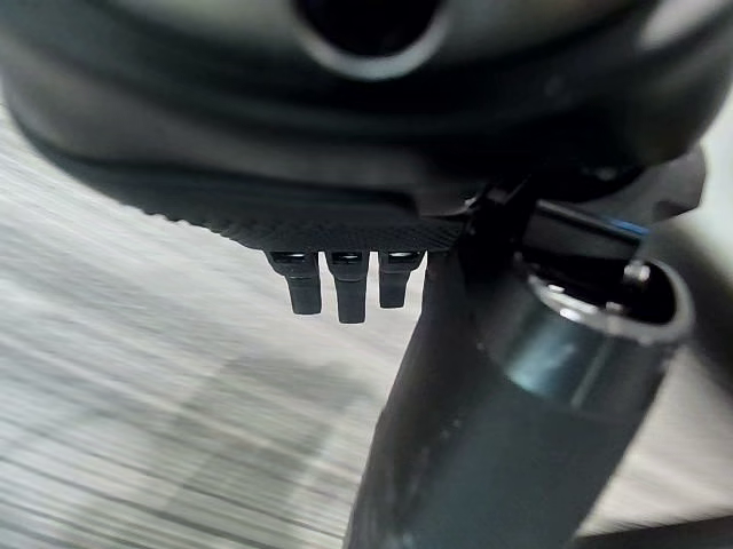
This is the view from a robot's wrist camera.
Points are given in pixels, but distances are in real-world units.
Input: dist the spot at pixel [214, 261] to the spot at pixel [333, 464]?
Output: 0.145 m
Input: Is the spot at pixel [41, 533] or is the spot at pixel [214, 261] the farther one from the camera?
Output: The spot at pixel [214, 261]
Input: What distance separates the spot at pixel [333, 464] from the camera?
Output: 0.197 m
